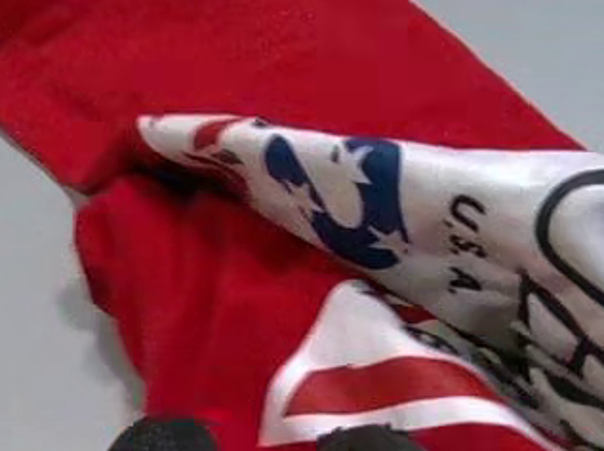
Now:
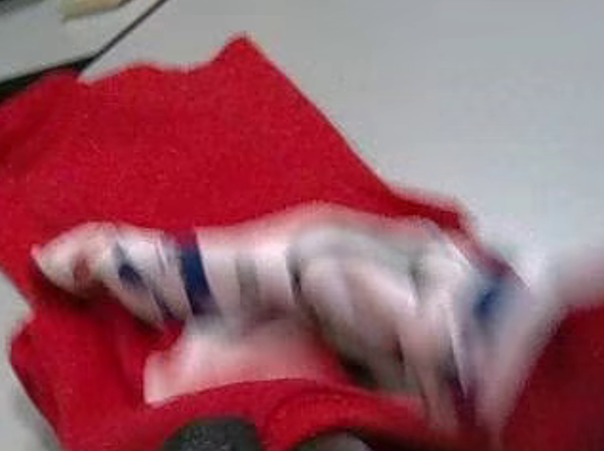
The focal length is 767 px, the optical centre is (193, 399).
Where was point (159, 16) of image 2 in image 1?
out of view
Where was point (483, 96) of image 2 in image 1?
[540, 7]
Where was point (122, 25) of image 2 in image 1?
out of view
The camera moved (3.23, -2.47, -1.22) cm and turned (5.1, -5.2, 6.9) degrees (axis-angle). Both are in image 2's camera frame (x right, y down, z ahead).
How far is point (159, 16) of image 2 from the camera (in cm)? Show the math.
Match in image 1: out of view, so can't triangulate
Depth ≈ 70.0 cm
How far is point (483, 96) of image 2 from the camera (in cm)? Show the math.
Match in image 1: (540, 7)
Lens distortion: too large to triangulate
Depth ≈ 35.3 cm
